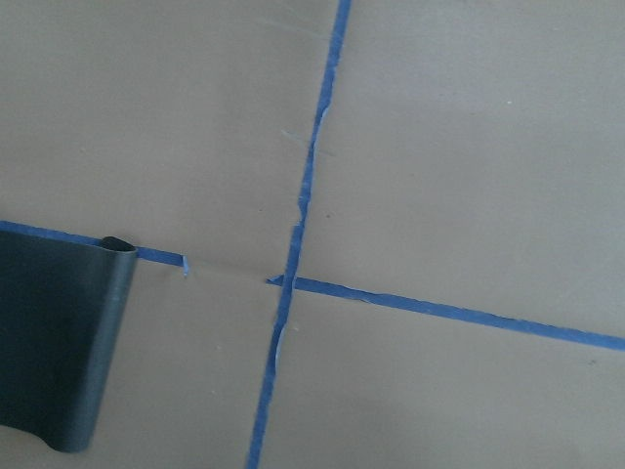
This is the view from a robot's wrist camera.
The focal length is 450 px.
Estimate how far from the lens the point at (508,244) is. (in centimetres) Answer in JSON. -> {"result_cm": 35.1}
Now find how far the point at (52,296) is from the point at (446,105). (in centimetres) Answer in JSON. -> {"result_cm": 35.8}
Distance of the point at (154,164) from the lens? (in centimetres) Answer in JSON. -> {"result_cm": 37.4}
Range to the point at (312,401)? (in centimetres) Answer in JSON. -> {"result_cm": 36.3}
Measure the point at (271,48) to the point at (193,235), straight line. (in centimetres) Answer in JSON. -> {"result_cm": 16.5}
